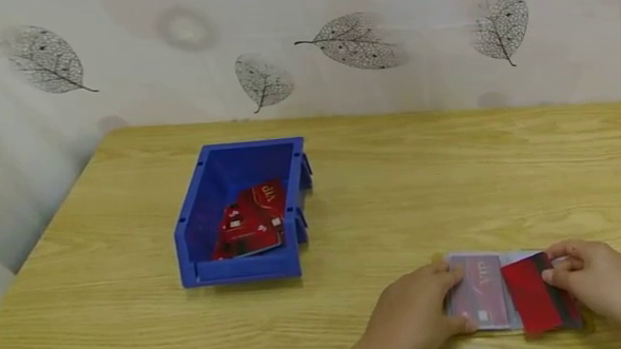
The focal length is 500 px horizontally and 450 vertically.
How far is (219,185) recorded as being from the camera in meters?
0.671

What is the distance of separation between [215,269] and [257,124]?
10.92 inches

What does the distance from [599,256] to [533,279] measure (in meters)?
0.082

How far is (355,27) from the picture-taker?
0.615 meters

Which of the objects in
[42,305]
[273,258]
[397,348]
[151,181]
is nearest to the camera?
[397,348]

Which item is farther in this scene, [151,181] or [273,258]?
[151,181]

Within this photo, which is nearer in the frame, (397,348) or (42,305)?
(397,348)

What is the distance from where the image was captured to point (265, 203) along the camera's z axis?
0.655 metres

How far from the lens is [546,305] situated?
474 mm

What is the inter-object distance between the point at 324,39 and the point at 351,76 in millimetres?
76

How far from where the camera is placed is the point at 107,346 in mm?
582

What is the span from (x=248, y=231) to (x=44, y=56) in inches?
13.79

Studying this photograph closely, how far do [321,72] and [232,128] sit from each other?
17.6 centimetres

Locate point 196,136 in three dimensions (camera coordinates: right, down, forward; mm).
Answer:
(-162, -65, 790)

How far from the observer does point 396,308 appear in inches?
17.63

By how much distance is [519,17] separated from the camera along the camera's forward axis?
0.568 m

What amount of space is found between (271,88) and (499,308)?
442 mm

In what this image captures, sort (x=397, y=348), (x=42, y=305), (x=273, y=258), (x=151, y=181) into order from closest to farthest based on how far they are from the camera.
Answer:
1. (x=397, y=348)
2. (x=273, y=258)
3. (x=42, y=305)
4. (x=151, y=181)

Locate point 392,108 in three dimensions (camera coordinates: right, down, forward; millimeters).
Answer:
(119, -109, 734)

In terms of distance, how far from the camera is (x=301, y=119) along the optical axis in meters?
0.761

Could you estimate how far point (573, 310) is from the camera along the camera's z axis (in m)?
0.463

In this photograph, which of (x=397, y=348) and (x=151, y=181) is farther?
(x=151, y=181)

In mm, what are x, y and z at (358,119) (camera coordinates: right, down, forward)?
(69, -89, 734)
